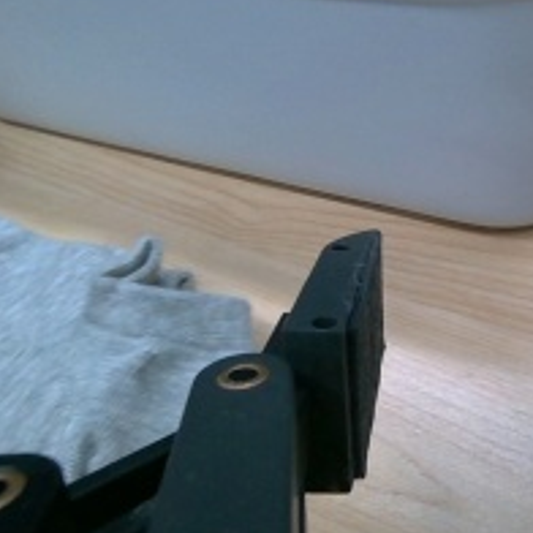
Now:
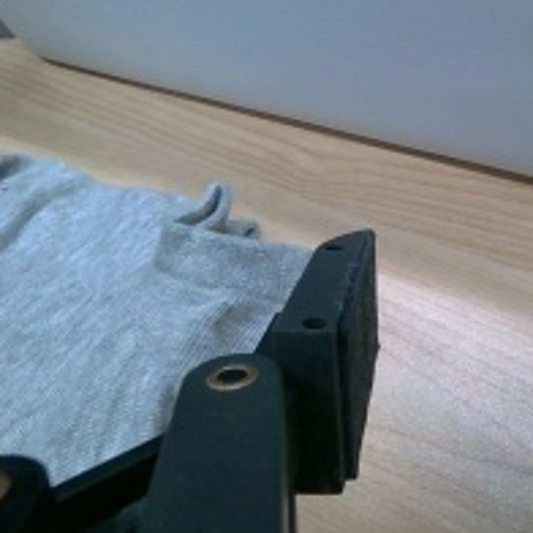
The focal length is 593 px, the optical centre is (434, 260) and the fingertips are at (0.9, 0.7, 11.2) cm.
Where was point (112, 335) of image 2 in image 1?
[40, 386]
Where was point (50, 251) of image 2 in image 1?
out of view
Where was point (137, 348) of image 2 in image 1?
[63, 398]
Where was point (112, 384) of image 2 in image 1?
[37, 434]
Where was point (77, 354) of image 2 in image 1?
[6, 406]
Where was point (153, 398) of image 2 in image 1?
[73, 446]
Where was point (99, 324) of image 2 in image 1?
[29, 376]
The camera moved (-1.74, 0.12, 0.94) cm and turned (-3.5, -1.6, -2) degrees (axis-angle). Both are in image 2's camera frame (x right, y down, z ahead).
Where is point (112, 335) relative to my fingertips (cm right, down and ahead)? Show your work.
Match in image 1: (40, 386)
Lens distortion: small
Without the rotation = (40, 386) rotated by (3.5, 1.6, 2) degrees = (64, 334)
Parallax in x = 64 - 112 = -48 px
Pixels from centre = 64 - 434 = -370 px
Depth = (focal length * move right - pixels from centre * move ahead) / parallax = (593 * (-1.74) - (-370) * 0.94) / (-48) = (-1031.82 - (-347.8)) / (-48) = -684.02 / (-48) = 14.3 cm
Right of the camera = (x - centre x) * depth / focal length = (112 - 434) * 14.3 / 593 = -7.8 cm
Down from the camera = (y - centre y) * depth / focal length = (335 - 260) * 14.3 / 593 = 1.8 cm
Offset = (right, down, depth) - fingertips = (-7.8, 1.8, 14.3) - (0.9, 0.7, 11.2) = (-8.7, 1.1, 3.1) cm
Between the fingers? no
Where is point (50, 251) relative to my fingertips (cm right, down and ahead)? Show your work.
Match in image 1: out of view, so can't triangulate
Estimated depth: about 17.0 cm
Right of the camera = (x - centre x) * depth / focal length = (50 - 434) * 17.0 / 593 = -11.0 cm
Down from the camera = (y - centre y) * depth / focal length = (251 - 260) * 17.0 / 593 = -0.3 cm
Offset = (right, down, depth) - fingertips = (-11.0, -0.3, 17.0) - (0.9, 0.7, 11.2) = (-11.9, -1.0, 5.8) cm
Between the fingers? no
